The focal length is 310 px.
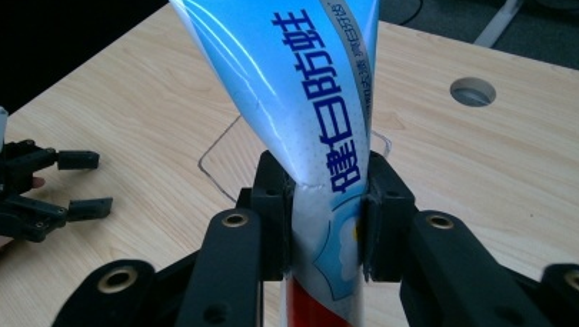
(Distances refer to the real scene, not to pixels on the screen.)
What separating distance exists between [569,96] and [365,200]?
395 mm

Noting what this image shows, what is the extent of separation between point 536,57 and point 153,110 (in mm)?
1467

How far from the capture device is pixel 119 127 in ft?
1.371

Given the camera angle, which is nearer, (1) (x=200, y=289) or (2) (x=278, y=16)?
(1) (x=200, y=289)

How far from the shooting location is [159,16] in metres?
0.565

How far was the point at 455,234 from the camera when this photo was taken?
68 mm

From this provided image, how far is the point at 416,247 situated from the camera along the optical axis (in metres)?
0.069

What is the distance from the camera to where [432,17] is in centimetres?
143.1

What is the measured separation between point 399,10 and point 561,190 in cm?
146.7

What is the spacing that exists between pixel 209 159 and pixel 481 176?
289 millimetres

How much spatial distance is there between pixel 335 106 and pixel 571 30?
1.761 meters

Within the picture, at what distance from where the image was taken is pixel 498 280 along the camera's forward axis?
55 millimetres

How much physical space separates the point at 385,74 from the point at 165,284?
0.390m

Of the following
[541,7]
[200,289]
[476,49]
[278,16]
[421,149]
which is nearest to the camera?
[200,289]

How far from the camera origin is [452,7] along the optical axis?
57.21 inches

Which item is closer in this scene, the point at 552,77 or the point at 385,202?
the point at 385,202

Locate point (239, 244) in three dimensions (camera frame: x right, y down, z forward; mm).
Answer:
(-10, 17, 65)

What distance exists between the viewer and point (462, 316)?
0.163 feet

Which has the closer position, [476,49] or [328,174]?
[328,174]

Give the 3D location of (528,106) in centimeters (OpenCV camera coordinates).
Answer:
(26.5, -6.3, 33.7)

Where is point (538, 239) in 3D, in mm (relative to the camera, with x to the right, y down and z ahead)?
(214, 65, 262)

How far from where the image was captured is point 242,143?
37.1 cm

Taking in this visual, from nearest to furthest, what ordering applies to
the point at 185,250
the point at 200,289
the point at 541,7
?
1. the point at 200,289
2. the point at 185,250
3. the point at 541,7
